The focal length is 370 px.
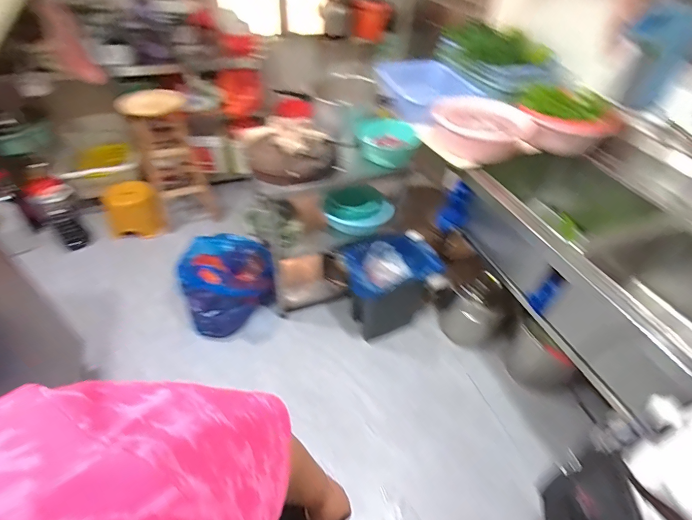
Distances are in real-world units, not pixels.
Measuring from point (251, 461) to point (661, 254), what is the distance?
4.925 ft

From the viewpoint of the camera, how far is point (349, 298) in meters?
1.769

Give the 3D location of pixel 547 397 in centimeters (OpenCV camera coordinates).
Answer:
(76.6, 52.1, 139.9)

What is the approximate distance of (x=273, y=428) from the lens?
0.331 meters

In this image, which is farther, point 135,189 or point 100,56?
point 135,189

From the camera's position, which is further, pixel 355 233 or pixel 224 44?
pixel 224 44

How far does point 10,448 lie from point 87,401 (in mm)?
39

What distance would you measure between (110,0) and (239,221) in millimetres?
1191

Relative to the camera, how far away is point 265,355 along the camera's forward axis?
1.634 metres

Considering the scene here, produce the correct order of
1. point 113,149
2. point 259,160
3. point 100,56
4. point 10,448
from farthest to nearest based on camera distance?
point 113,149 > point 100,56 > point 259,160 > point 10,448

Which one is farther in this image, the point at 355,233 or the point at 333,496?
the point at 355,233

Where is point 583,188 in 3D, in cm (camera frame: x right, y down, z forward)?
(98.9, -29.9, 153.6)

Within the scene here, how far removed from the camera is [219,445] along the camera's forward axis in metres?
0.231

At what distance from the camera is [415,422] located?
1515 millimetres

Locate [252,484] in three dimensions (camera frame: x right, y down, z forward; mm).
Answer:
(-63, 151, 248)

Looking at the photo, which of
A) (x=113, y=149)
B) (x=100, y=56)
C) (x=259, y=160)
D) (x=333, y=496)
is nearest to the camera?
(x=333, y=496)

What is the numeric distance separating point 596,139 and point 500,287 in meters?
0.639

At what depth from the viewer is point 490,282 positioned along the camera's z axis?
5.185ft

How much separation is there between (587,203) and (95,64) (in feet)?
7.783

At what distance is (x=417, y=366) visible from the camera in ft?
5.339

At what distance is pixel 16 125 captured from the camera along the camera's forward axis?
185.0cm

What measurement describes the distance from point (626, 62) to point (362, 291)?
1216 mm

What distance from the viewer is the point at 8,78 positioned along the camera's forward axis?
1.610 meters
